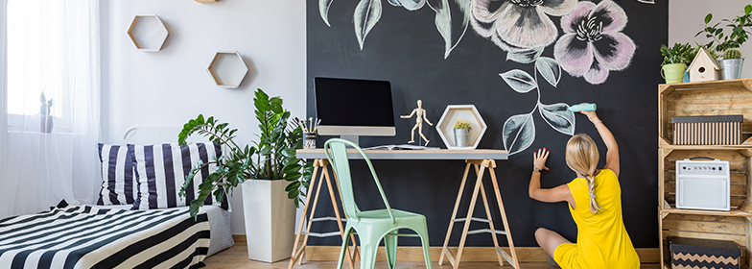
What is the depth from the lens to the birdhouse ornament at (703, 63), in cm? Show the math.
Edge pixels: (703, 48), (703, 81)
Real size across the line of sight ≈ 18.9 cm
Apparent size = 81 − 48 = 33 px
Focal length ≈ 370 px
Depth = focal length × real size ÷ apparent size = 370 × 18.9 ÷ 33 = 211.9 cm
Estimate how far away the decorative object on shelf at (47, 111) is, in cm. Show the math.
Edge pixels: (42, 89), (42, 132)
Real size across the line of sight ≈ 27.5 cm
Apparent size = 132 − 89 = 43 px
Depth = focal length × real size ÷ apparent size = 370 × 27.5 ÷ 43 = 236.6 cm
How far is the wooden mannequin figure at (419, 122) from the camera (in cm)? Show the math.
Edge pixels: (416, 101), (429, 142)
Real size across the line of sight ≈ 27.9 cm
Apparent size = √((429 − 416)² + (142 − 101)²) = 43 px
Depth = focal length × real size ÷ apparent size = 370 × 27.9 ÷ 43 = 240.1 cm
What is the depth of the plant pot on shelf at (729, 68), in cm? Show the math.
Edge pixels: (718, 60), (744, 60)
Real size across the line of sight ≈ 14.6 cm
Apparent size = 744 − 718 = 26 px
Depth = focal length × real size ÷ apparent size = 370 × 14.6 ÷ 26 = 207.8 cm
